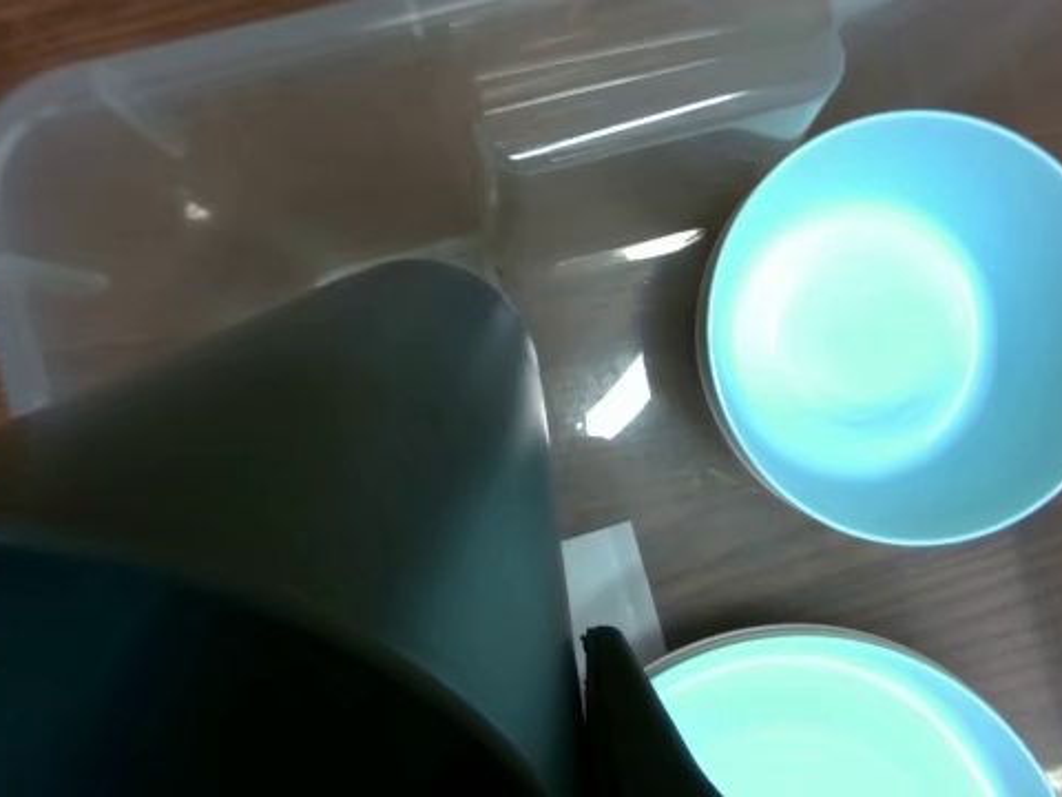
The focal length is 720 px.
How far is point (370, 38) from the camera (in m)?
0.263
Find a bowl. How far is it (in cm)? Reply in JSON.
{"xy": [917, 322], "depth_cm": 24.4}
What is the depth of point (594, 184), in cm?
26.6
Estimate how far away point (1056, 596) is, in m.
0.275
